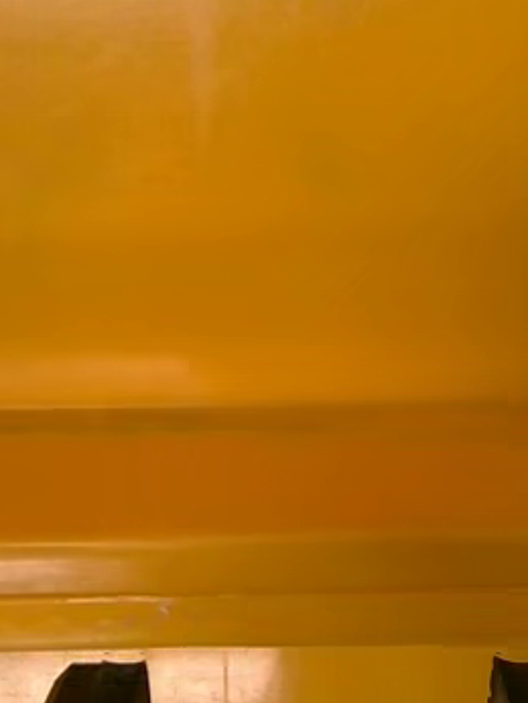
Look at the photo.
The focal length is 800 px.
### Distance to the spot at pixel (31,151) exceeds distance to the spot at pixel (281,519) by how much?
1.3 in

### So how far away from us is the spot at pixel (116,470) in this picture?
8.4 in

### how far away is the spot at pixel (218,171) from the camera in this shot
8.7 in

